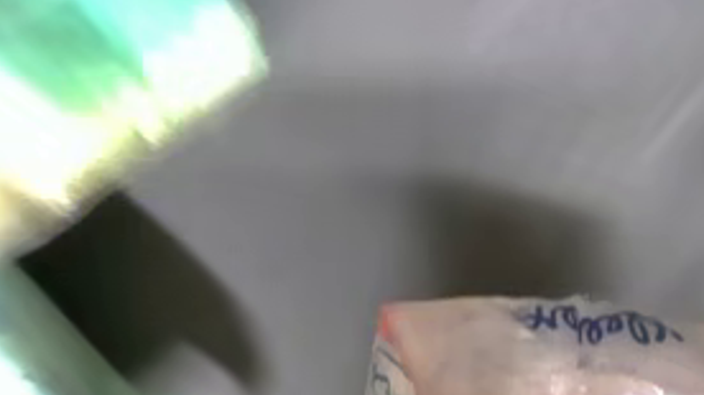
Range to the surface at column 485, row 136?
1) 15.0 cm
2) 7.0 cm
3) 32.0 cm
1

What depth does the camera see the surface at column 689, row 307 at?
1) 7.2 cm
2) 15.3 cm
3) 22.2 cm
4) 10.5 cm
2

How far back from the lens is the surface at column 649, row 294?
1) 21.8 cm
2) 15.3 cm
2

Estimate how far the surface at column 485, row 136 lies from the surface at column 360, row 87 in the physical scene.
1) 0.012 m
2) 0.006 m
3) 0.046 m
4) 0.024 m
4

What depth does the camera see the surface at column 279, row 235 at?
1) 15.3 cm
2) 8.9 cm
1

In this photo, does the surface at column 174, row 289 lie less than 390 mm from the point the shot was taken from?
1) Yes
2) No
1

